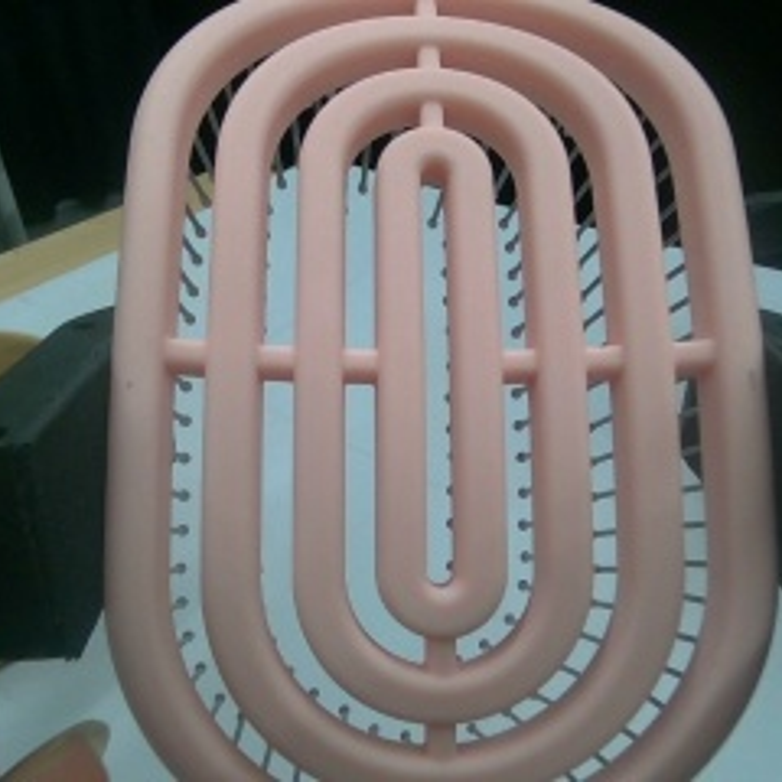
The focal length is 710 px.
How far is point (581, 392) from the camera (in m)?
0.08
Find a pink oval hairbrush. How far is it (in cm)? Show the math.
Location: (480, 223)
Edges: (115, 391), (760, 391)
Span in the image = 760 - 115 = 645 px
Actual span ~ 7.2 cm
Depth = focal length * actual span / span in the image = 710 * 7.2 / 645 = 7.9 cm
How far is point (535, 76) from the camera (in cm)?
8.7
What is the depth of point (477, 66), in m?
0.09
